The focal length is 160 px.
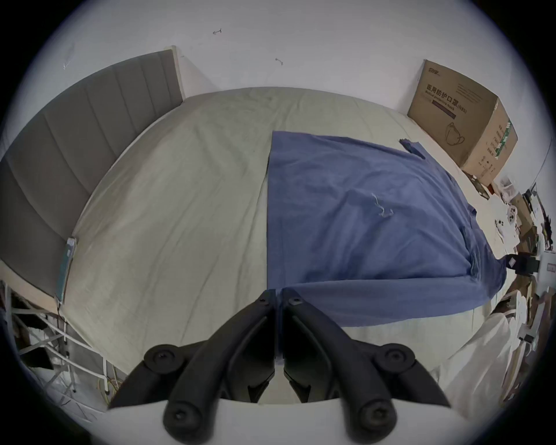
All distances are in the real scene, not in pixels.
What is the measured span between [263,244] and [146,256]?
7.07 inches

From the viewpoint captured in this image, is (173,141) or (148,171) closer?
(148,171)

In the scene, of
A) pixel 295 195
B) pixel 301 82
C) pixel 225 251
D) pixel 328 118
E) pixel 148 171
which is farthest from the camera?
pixel 301 82

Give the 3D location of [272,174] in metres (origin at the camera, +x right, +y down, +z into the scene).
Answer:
(-0.011, -0.087, 0.283)

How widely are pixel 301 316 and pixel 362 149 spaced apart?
416mm

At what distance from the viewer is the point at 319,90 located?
2.368ft

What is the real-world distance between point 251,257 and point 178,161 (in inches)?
11.20

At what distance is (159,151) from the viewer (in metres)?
0.34

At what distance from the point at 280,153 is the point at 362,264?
257 mm

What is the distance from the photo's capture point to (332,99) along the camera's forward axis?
0.62 m

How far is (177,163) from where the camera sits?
307mm

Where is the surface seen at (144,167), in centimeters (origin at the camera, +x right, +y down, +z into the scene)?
(-33.7, -14.1, 30.9)

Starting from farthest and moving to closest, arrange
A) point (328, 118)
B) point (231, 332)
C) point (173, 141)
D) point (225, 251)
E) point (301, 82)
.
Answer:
point (301, 82) → point (328, 118) → point (173, 141) → point (225, 251) → point (231, 332)

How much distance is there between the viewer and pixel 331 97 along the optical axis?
0.65 m

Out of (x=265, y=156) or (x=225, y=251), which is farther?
(x=265, y=156)

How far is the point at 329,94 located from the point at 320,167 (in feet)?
2.37

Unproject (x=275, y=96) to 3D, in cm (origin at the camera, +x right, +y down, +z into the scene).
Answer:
(-1.1, -56.0, 58.9)

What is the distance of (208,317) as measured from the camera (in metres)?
0.16

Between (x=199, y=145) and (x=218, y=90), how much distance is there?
724 mm

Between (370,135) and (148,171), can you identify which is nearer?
(148,171)

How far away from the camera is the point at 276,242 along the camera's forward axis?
0.21m

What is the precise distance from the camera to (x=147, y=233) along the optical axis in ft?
0.69

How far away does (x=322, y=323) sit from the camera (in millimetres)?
69
